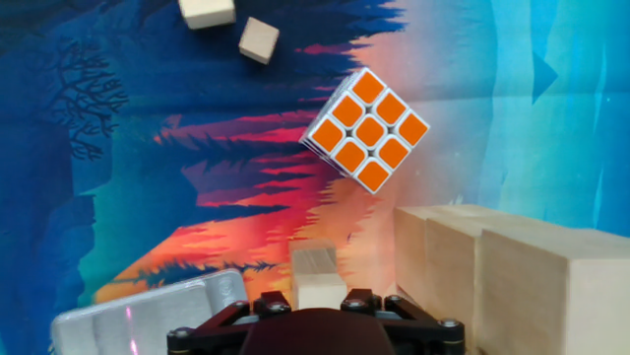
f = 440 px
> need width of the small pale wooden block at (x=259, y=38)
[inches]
about 0.9 in
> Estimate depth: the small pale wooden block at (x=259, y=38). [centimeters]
about 28.6 cm
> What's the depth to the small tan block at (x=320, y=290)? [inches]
about 10.6 in
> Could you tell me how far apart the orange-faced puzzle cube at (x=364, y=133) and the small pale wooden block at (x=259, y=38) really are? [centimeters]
about 9.3 cm
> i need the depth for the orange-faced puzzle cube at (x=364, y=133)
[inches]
about 10.5 in
